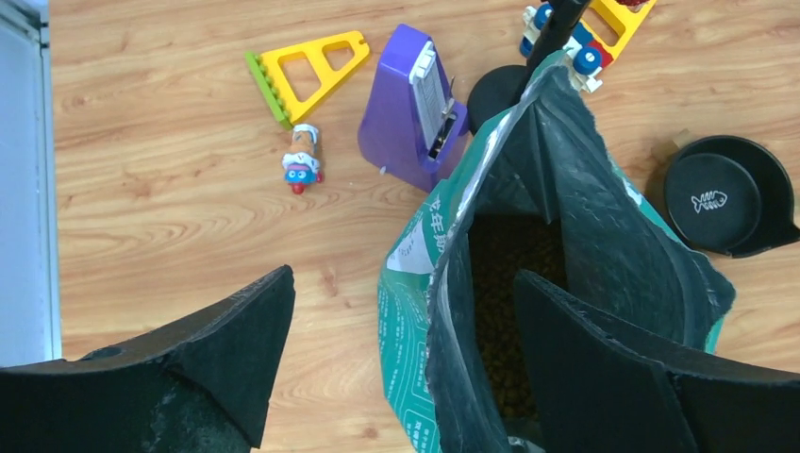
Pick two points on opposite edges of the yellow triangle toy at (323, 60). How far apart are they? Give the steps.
Actual span ≈ 13.7 cm
Edges: (262, 93), (364, 40)
Apparent span = √((364 - 262)² + (93 - 40)²) = 115 px
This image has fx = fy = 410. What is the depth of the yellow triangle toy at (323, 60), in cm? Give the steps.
Depth = focal length × actual span / apparent span = 410 × 13.7 / 115 = 48.8 cm
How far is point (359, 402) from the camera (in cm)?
44.8
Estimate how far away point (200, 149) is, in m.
0.491
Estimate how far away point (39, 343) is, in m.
0.490
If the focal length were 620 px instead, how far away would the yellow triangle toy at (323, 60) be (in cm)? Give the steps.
Depth = focal length × actual span / apparent span = 620 × 13.7 / 115 = 73.9 cm
